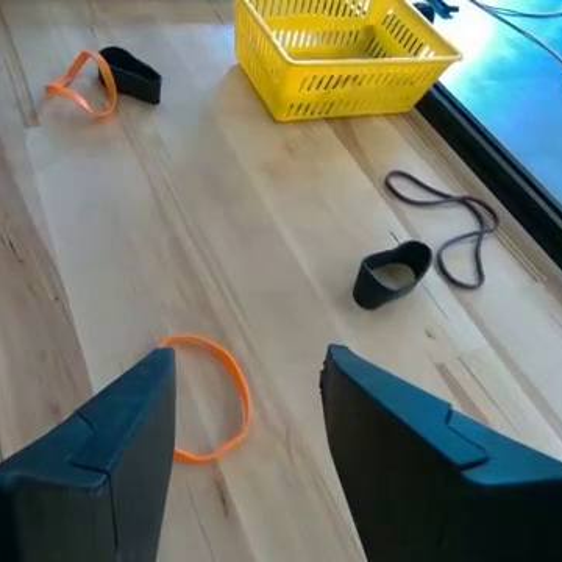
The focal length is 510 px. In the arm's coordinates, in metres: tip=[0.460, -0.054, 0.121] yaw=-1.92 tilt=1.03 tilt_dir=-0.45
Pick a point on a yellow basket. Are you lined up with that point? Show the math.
Yellow basket: at (334, 75)
Spot straight below the gripper: (183, 515)
Error right in the picture ≈ 0.089 m
Error up in the picture ≈ 0.277 m
Picture right, in the arm's axes = (cos(yaw), sin(yaw)) = (cos(-1.92), sin(-1.92)) = (-0.342, -0.940)
Picture up, in the arm's axes = (-sin(yaw), cos(yaw)) = (0.940, -0.342)
Move = error right × picture right + error up × picture up = 0.089 × (-0.342, -0.940) + 0.277 × (0.940, -0.342) = (0.230, -0.178) m
Target = tip + move = (0.460, -0.054) + (0.230, -0.178) = (0.690, -0.232) m
Distance to move = √(0.230² + (-0.178)²) = 0.291 m
Lined up (within 0.02 m)? 0.291 ≥ 0.02, so no
